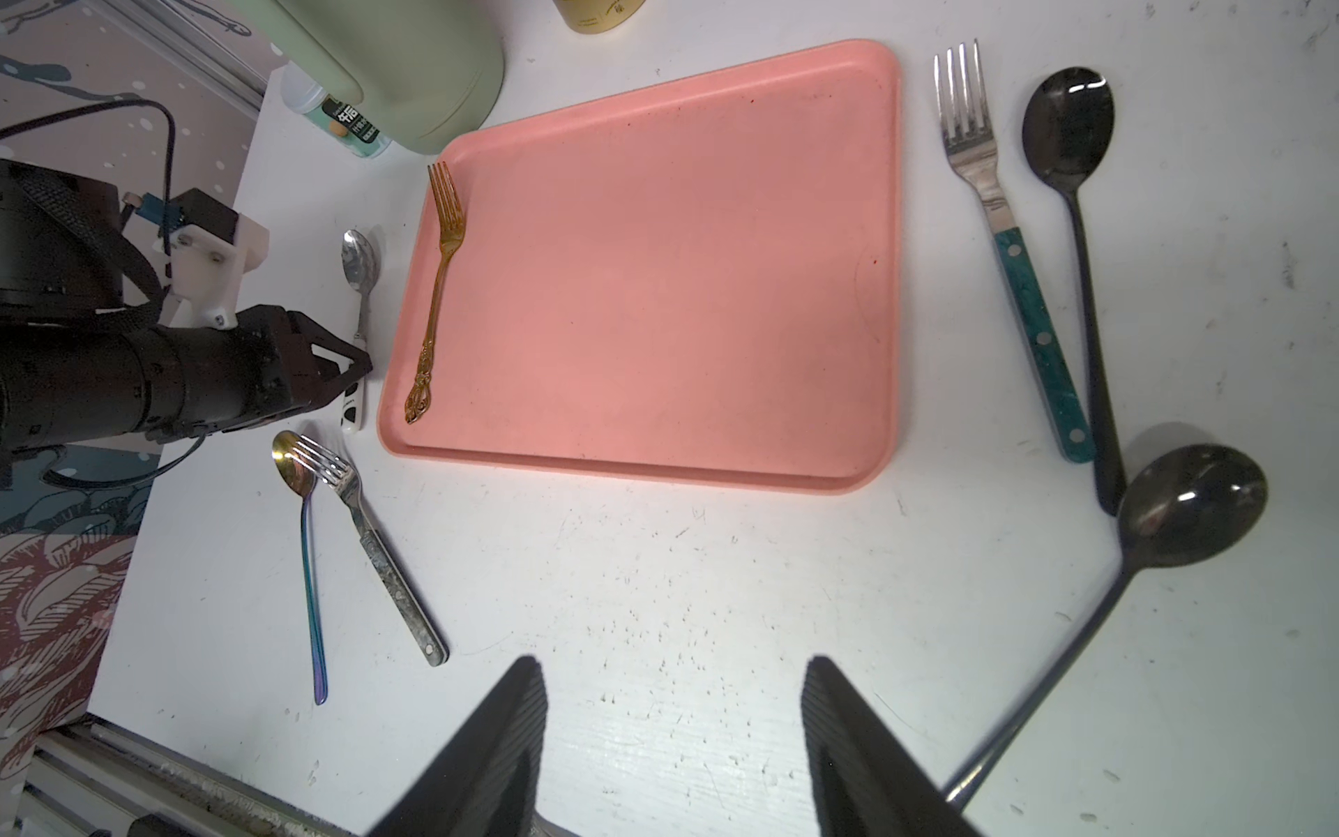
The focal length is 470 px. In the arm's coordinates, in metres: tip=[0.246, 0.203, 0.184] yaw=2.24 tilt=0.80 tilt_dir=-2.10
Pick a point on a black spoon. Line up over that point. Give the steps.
Black spoon: pixel (1071, 109)
Spot straight below the gripper: (787, 601)
Offset right in the image: about 0.159 m
Offset up in the image: about 0.228 m
Image right, in the arm's axes = (cos(yaw), sin(yaw)) = (cos(2.24), sin(2.24)) = (-0.620, 0.784)
Image up, in the arm's axes = (-sin(yaw), cos(yaw)) = (-0.784, -0.620)
Move = offset right * image right + offset up * image up = 0.159 * (-0.620, 0.784) + 0.228 * (-0.784, -0.620) = (-0.277, -0.017) m
New position = tip + move = (0.246, 0.203) + (-0.277, -0.017) = (-0.031, 0.186) m
Distance to move = sqrt((-0.277)^2 + (-0.017)^2) = 0.278 m
Lined up before moving (within 0.02 m)? 0.278 >= 0.02, so no
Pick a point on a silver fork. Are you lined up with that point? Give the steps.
Silver fork: pixel (337, 472)
Spot straight below the gripper: (787, 601)
Offset right in the image: about -0.364 m
Offset up in the image: about 0.081 m
Image right, in the arm's axes = (cos(yaw), sin(yaw)) = (cos(2.24), sin(2.24)) = (-0.620, 0.784)
Image up, in the arm's axes = (-sin(yaw), cos(yaw)) = (-0.784, -0.620)
Move = offset right * image right + offset up * image up = -0.364 * (-0.620, 0.784) + 0.081 * (-0.784, -0.620) = (0.162, -0.336) m
New position = tip + move = (0.246, 0.203) + (0.162, -0.336) = (0.408, -0.133) m
Distance to move = sqrt(0.162^2 + (-0.336)^2) = 0.373 m
Lined up (within 0.02 m)? 0.373 >= 0.02, so no
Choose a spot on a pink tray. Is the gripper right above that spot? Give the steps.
Pink tray: pixel (667, 329)
Spot straight below the gripper: (787, 601)
Offset right in the image: about -0.070 m
Offset up in the image: about 0.157 m
Image right, in the arm's axes = (cos(yaw), sin(yaw)) = (cos(2.24), sin(2.24)) = (-0.620, 0.784)
Image up, in the arm's axes = (-sin(yaw), cos(yaw)) = (-0.784, -0.620)
Move = offset right * image right + offset up * image up = -0.070 * (-0.620, 0.784) + 0.157 * (-0.784, -0.620) = (-0.080, -0.152) m
New position = tip + move = (0.246, 0.203) + (-0.080, -0.152) = (0.166, 0.051) m
Distance to move = sqrt((-0.080)^2 + (-0.152)^2) = 0.172 m
Lined up (within 0.02 m)? 0.172 >= 0.02, so no
